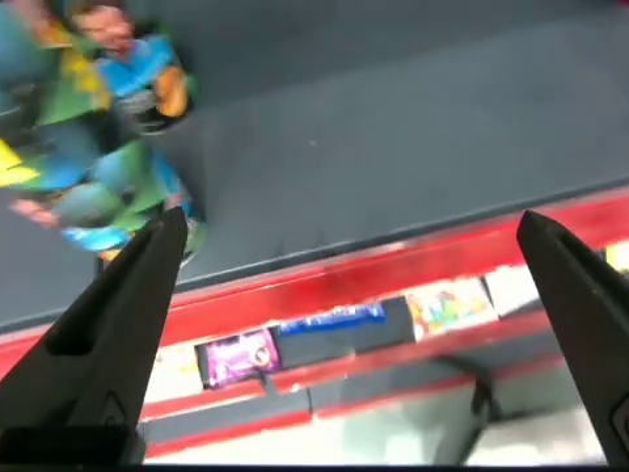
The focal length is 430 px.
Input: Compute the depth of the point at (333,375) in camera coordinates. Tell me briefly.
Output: The point at (333,375) lies at roughly 666 millimetres from the camera.
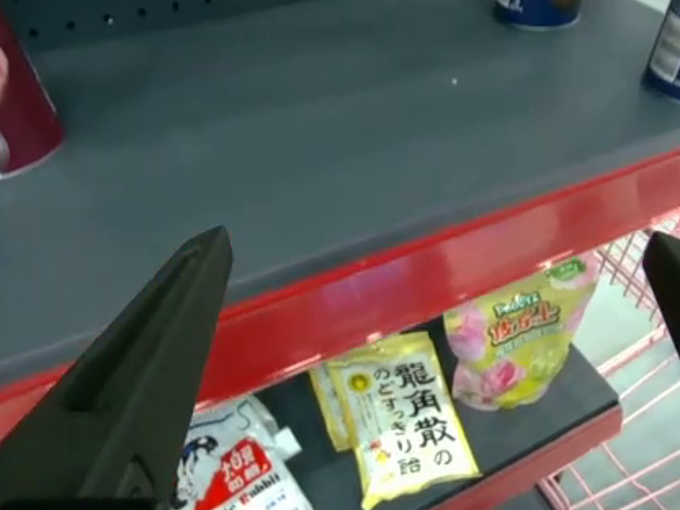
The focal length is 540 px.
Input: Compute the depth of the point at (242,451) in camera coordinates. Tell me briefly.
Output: The point at (242,451) lies at roughly 575 millimetres from the camera.
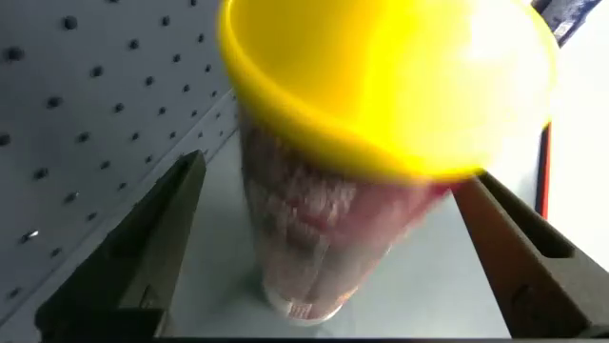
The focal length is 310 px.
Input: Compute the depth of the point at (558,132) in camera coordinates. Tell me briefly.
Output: The point at (558,132) lies at roughly 350 millimetres from the camera.
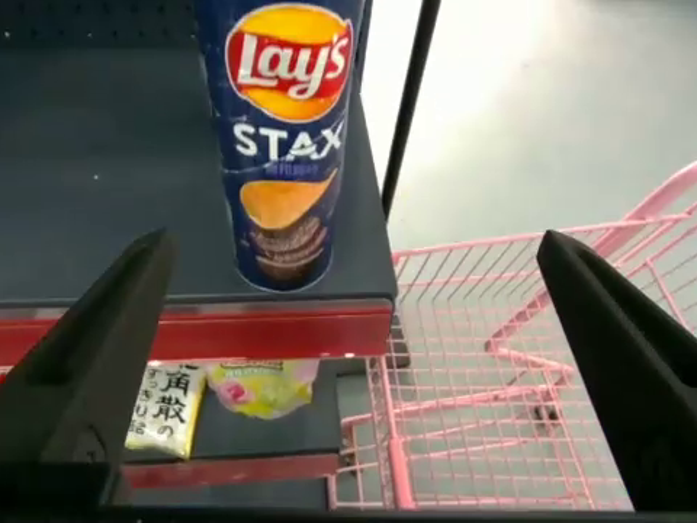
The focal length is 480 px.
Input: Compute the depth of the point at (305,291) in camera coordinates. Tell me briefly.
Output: The point at (305,291) lies at roughly 304 millimetres from the camera.
